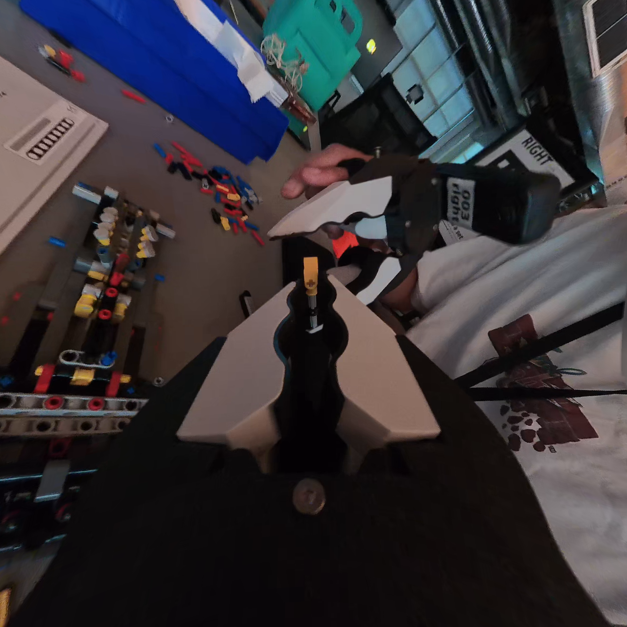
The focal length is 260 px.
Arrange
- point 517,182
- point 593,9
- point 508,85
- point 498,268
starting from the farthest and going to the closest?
point 508,85
point 593,9
point 498,268
point 517,182

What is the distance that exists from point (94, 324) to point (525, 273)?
463mm

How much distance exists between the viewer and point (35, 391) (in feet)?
0.404

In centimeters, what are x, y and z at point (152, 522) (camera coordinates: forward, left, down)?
(4.6, 2.8, 3.7)

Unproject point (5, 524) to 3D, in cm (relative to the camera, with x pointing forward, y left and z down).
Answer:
(10.0, 11.7, 8.0)

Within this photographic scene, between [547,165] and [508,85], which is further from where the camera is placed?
[508,85]

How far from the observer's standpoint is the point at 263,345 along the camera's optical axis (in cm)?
9.1

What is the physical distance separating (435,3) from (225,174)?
7.400 meters

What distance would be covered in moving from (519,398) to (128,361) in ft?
1.194

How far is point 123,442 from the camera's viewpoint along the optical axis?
63 millimetres

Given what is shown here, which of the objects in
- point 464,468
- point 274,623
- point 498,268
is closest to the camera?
point 274,623

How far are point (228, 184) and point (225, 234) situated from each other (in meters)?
0.105

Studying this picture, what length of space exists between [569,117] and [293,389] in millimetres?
6360

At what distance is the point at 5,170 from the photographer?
0.179 m

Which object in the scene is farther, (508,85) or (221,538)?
(508,85)

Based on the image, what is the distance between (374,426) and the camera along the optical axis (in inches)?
2.60

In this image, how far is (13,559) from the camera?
4.43 inches

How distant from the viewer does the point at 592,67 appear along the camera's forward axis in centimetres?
260.9

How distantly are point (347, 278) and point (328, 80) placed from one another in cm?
125.7

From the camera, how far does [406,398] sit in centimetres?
7.4

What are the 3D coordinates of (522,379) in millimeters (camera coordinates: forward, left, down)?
(293, -232, 73)

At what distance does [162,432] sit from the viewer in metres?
0.064

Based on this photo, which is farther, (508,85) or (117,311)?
(508,85)
